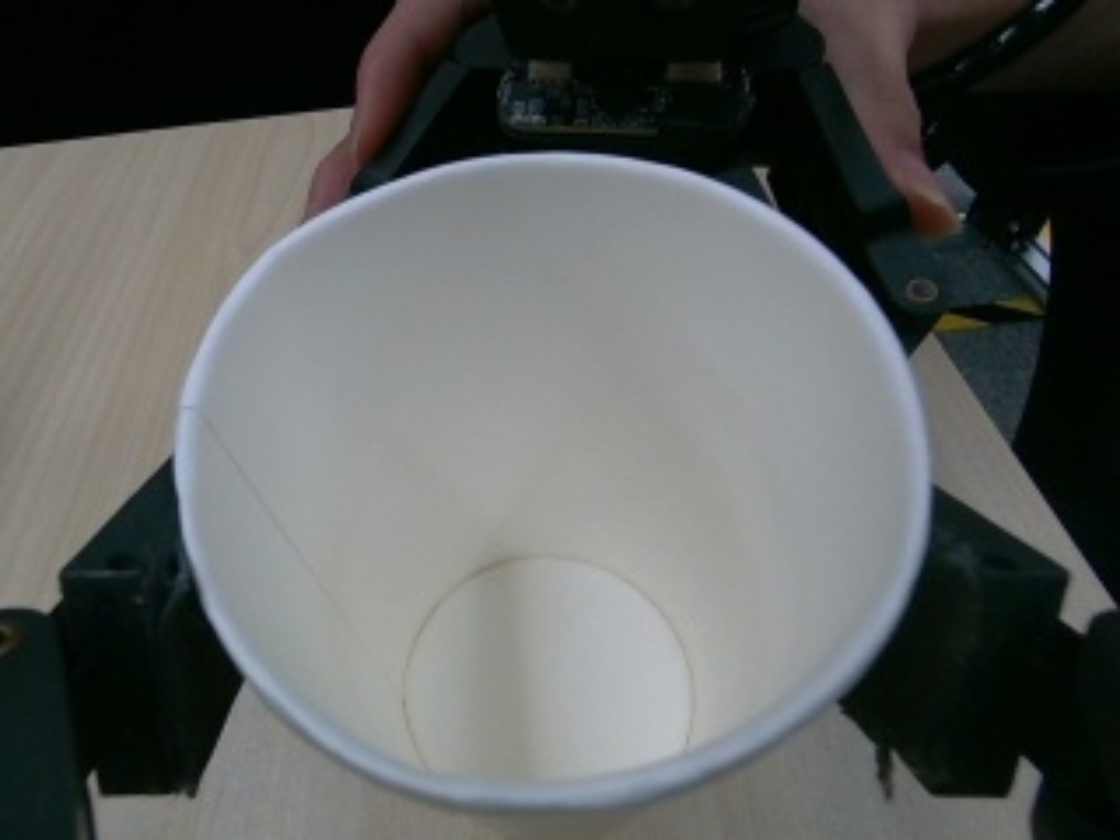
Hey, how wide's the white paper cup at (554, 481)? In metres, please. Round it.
approximately 0.06 m

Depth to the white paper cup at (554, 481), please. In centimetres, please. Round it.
approximately 13 cm

